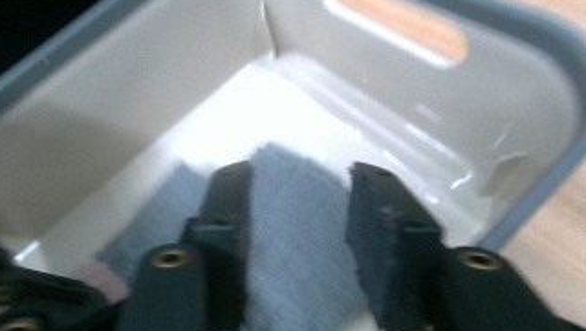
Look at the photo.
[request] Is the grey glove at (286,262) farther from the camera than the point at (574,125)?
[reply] yes
